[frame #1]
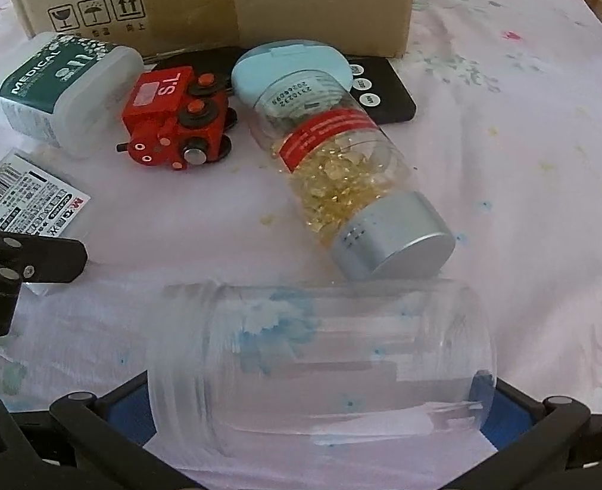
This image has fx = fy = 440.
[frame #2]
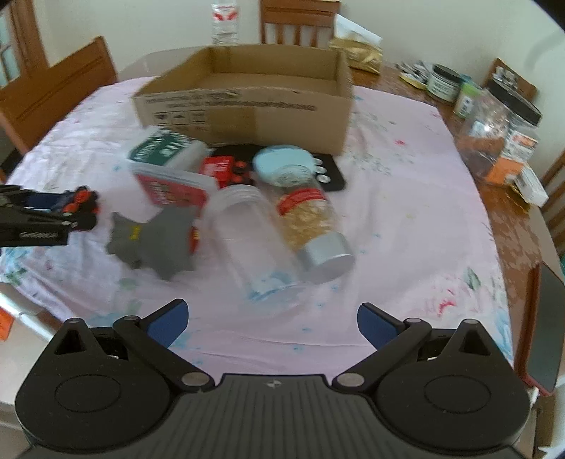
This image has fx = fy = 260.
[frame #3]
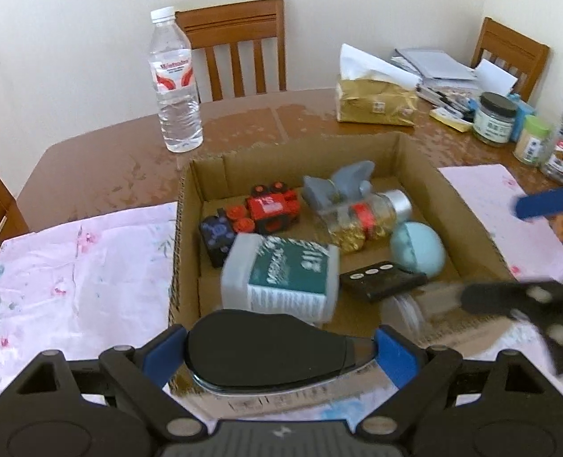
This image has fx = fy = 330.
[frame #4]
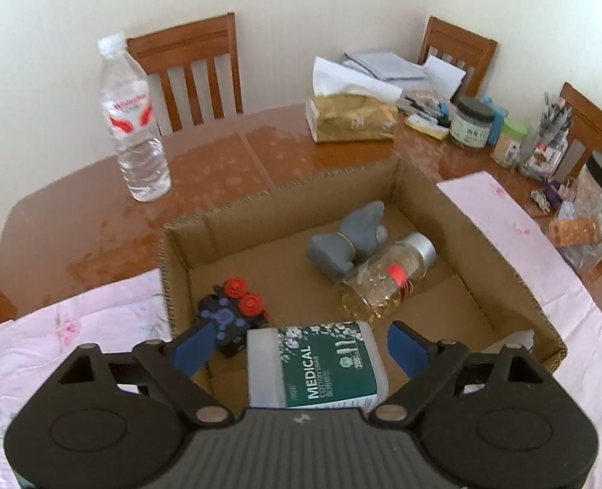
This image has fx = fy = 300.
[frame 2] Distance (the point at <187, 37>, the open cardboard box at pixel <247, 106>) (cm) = 136.2
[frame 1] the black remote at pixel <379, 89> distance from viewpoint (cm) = 22.0
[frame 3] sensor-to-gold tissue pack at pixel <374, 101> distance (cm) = 48.5
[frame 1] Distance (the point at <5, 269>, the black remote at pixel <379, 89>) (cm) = 19.1
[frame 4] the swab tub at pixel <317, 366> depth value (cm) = 17.0
